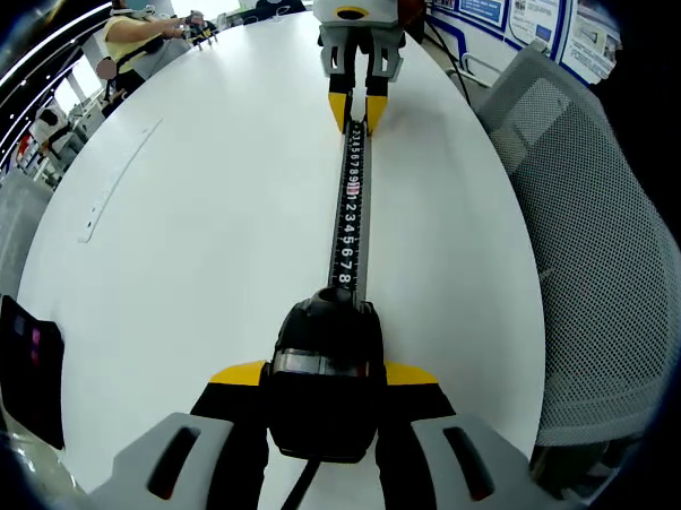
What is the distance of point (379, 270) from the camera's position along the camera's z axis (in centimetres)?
18.9

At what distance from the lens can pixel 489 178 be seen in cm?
22.1

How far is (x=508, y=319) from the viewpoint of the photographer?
0.540 ft

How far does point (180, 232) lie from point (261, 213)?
0.321 ft

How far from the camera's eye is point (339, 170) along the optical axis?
0.234 metres

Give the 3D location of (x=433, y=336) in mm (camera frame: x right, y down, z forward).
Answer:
(72, 62, 166)

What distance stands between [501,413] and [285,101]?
0.459 metres

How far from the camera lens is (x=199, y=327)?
175mm

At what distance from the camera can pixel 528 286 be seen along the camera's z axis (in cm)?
17.3

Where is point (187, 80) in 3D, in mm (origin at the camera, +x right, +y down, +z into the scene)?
(-430, -499, 436)

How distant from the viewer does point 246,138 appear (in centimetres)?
26.8

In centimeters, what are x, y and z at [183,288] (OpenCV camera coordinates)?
(-14.8, 3.2, 19.0)

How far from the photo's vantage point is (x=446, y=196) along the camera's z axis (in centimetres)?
21.5

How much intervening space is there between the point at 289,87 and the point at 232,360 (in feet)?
1.308

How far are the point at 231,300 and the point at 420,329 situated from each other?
0.509ft

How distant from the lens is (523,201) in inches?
8.86

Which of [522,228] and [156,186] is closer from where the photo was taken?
[522,228]

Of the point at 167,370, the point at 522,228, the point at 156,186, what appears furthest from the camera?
the point at 156,186

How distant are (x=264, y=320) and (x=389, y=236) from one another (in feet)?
0.409

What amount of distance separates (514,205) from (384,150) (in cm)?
15.8

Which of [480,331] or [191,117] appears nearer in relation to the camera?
[480,331]

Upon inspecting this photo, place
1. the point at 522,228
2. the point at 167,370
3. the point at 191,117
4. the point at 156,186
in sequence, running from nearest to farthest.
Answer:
the point at 167,370
the point at 522,228
the point at 156,186
the point at 191,117
